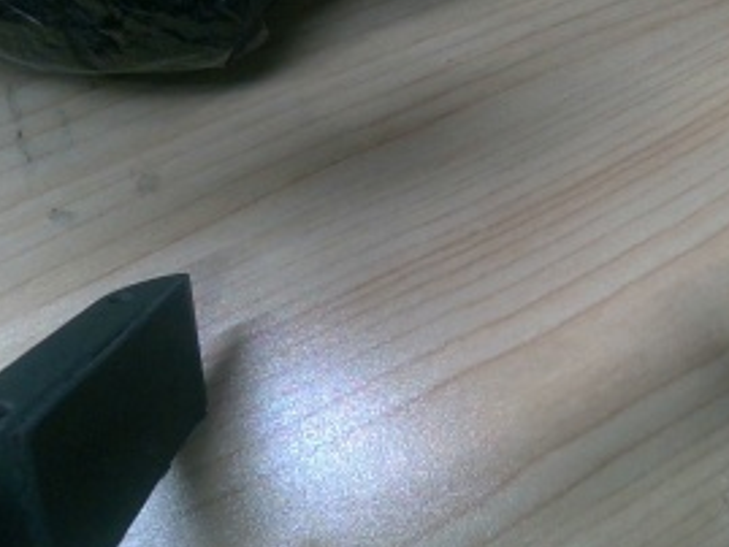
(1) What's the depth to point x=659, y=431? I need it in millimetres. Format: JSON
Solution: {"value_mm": 94}
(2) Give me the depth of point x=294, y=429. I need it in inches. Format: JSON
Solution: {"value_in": 3.9}
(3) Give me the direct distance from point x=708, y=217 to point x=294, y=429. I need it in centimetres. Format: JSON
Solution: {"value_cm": 8.7}
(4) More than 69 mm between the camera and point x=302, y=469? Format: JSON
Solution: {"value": true}
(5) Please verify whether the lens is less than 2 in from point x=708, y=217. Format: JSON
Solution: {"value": false}
